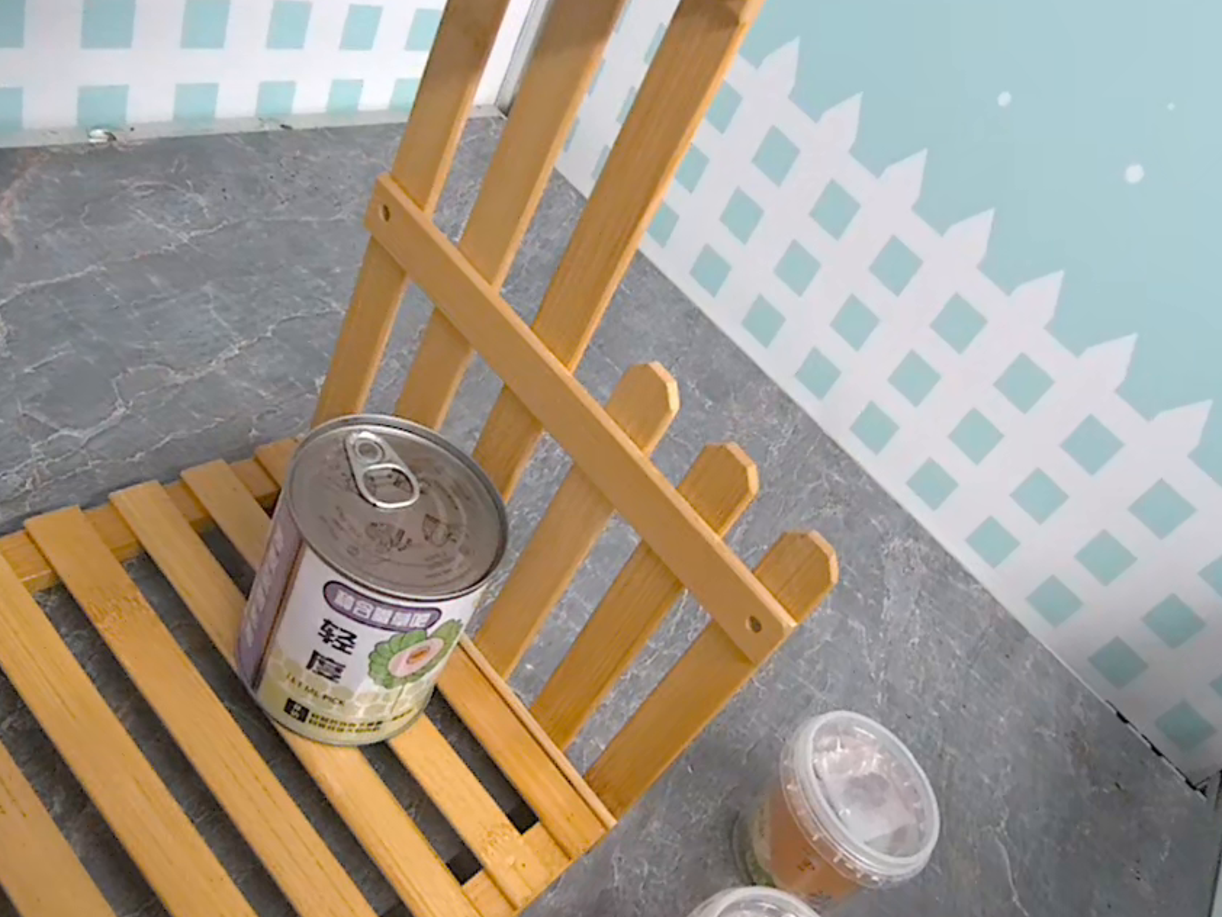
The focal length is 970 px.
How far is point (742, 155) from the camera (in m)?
0.747
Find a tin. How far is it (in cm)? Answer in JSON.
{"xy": [391, 527], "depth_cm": 31.3}
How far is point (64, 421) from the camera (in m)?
0.404
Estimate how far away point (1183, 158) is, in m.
0.584
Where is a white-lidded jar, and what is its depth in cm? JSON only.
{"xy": [836, 829], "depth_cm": 37.3}
